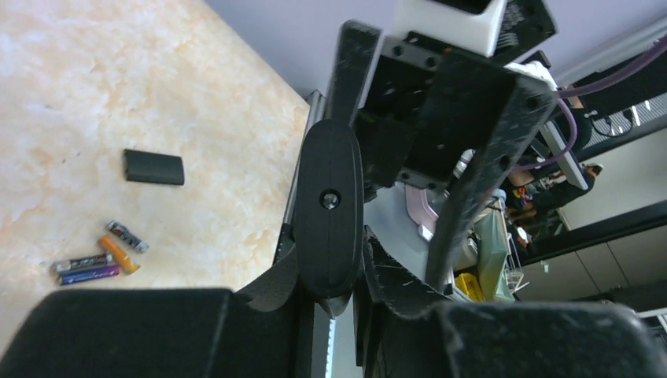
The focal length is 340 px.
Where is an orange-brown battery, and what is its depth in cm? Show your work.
Pixel: (109, 246)
Opposite edges: (101, 239), (134, 271)
Size in the image = √((134 − 101)² + (271 − 239)²) = 46 px
Actual size ≈ 4.2 cm
Distance from the camera = focal length × actual size / size in the image = 340 × 4.2 / 46 = 31.0 cm
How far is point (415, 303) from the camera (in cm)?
7.8
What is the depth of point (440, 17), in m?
0.18
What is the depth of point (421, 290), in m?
0.09
